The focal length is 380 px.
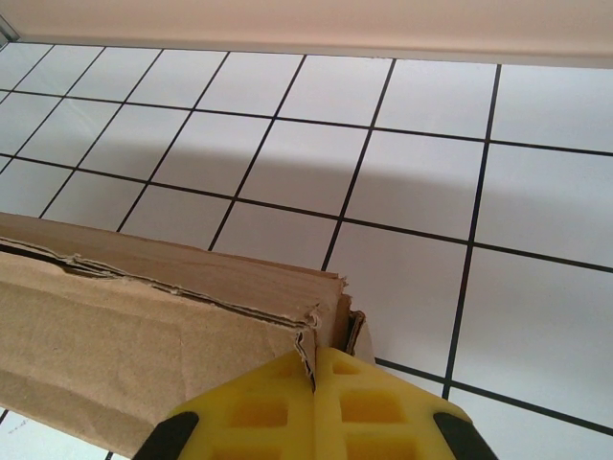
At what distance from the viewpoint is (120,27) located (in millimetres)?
529

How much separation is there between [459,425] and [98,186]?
1.346 feet

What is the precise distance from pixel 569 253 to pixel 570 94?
0.156 metres

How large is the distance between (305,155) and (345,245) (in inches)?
4.03

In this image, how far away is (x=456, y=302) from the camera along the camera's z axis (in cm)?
25.7

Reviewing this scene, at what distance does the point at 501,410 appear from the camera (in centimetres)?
22.1

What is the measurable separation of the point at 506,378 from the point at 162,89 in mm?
445

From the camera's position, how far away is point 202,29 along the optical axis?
484 mm

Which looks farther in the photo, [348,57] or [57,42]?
[57,42]

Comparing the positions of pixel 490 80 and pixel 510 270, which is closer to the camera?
pixel 510 270

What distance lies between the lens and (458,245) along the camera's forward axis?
0.908ft

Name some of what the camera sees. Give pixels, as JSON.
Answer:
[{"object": "paper box", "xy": [144, 326]}]

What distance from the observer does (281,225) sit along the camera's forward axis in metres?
0.316

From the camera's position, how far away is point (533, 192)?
0.286 metres

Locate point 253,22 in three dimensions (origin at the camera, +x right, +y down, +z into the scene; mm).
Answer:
(-64, -254, 452)

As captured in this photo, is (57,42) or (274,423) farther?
(57,42)

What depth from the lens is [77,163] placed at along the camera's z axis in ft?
1.343

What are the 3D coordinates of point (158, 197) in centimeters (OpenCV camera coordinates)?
(-14.1, -3.4, 35.9)
